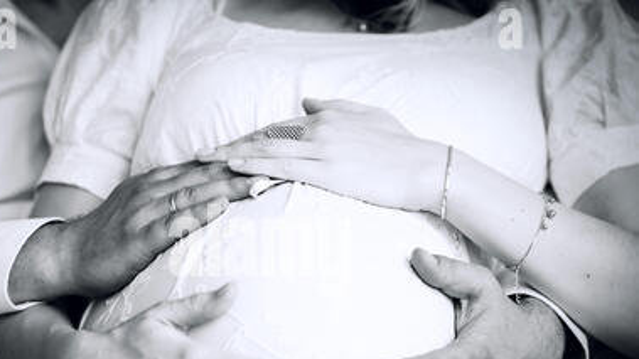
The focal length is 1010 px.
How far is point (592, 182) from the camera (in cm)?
70.5
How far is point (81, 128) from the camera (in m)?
0.790
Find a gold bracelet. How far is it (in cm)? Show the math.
Pixel: (540, 228)
Edges: (516, 299), (552, 198)
Size in pixels = √((552 − 516)² + (299 − 198)²) = 107 px
Physical size ≈ 7.0 cm
Distance = focal length × physical size ÷ size in pixels = 1010 × 7.0 ÷ 107 = 66.1 cm
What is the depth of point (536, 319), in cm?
66.1
